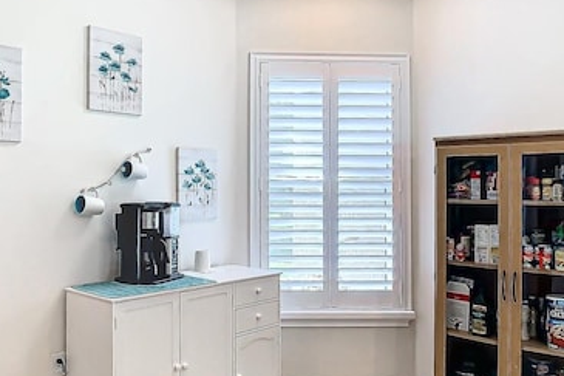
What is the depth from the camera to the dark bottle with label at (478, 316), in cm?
299.6
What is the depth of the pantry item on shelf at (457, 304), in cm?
306.6
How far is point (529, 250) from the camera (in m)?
2.779
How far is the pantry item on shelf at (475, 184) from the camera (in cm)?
300.5
